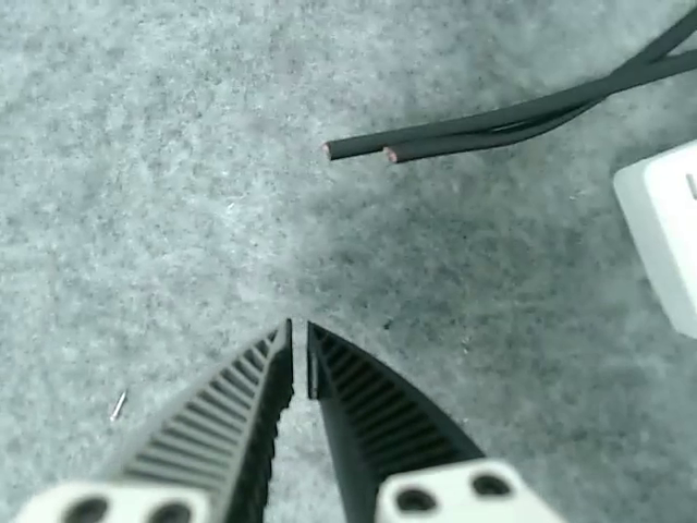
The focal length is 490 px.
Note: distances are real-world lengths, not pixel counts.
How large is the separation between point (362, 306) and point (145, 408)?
0.213ft

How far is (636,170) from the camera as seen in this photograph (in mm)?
114

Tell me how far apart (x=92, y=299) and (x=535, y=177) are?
120 mm

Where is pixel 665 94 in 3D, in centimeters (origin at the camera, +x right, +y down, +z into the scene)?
(7.6, -3.8, 11.5)

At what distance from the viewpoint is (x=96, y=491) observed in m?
0.07

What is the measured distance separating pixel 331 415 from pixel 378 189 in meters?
0.06

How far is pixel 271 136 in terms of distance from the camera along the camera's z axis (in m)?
0.13

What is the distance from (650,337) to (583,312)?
1.8 cm

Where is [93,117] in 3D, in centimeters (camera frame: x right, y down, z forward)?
(-6.5, -3.7, 13.3)

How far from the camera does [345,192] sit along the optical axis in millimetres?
124

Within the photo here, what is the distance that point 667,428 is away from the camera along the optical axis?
126 mm

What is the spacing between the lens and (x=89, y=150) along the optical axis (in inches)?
5.26

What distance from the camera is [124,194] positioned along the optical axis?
0.436ft

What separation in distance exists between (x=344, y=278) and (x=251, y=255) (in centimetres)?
2.5

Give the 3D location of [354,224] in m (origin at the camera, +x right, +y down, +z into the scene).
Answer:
(0.004, -0.008, 0.125)

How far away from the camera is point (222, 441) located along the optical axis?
0.09 m

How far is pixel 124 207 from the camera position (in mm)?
133
